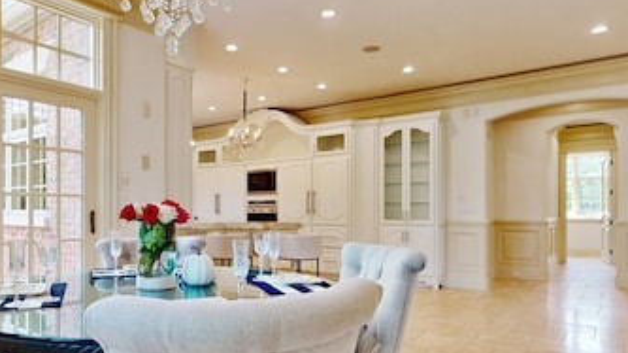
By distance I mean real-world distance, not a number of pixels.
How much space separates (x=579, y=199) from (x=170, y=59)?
10032mm

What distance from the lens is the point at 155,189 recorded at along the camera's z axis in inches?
148

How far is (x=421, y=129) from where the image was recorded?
678 centimetres

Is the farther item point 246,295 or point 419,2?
point 419,2

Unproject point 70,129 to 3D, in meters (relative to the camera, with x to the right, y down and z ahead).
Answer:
(-1.76, -0.34, 3.21)

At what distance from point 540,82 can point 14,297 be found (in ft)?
20.6

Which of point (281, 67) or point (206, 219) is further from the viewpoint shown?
point (206, 219)

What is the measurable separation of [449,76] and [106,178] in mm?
4571

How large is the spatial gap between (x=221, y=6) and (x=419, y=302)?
12.4ft

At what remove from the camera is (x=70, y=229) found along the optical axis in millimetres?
3157

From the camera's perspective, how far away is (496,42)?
203 inches

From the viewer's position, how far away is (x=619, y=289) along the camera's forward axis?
21.8ft

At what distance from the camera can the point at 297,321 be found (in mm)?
768

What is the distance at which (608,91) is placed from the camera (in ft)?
19.7

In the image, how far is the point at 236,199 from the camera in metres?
7.98

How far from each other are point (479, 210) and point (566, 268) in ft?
10.6

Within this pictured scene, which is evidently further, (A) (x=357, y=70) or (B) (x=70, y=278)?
(A) (x=357, y=70)

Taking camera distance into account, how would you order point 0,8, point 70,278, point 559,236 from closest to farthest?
point 70,278 → point 0,8 → point 559,236

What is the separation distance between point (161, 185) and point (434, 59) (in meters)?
3.45

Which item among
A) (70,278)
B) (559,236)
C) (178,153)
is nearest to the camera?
(70,278)

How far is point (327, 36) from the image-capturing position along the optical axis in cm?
479

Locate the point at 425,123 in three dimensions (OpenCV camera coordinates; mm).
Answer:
(1440, -689, 6738)

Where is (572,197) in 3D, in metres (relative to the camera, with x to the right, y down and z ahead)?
(5.51, 0.51, 11.16)
